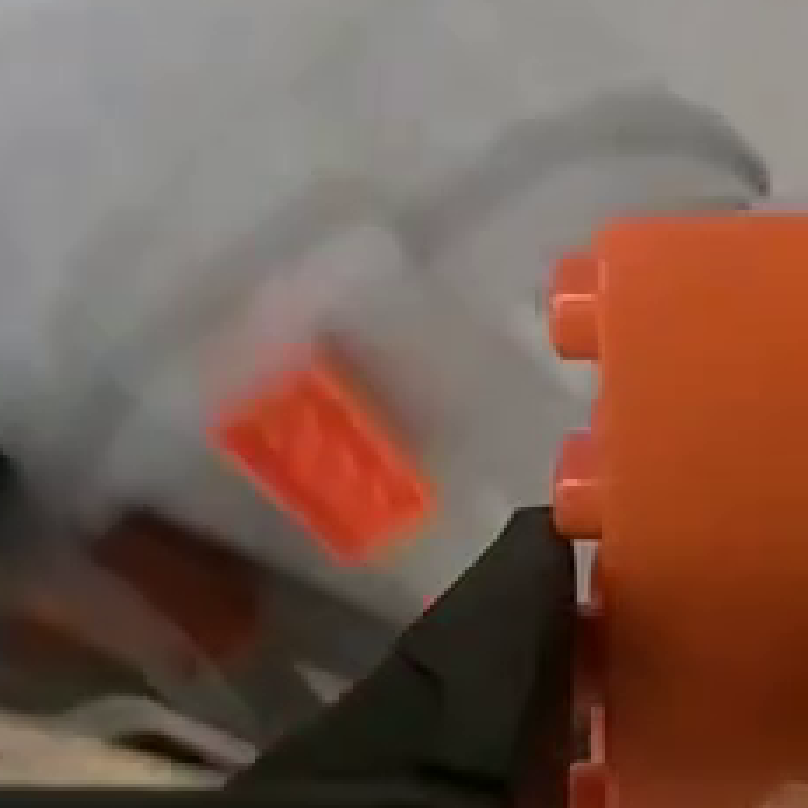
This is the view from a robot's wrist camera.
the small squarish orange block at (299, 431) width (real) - 3.4 cm
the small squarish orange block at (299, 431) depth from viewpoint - 28.1 cm
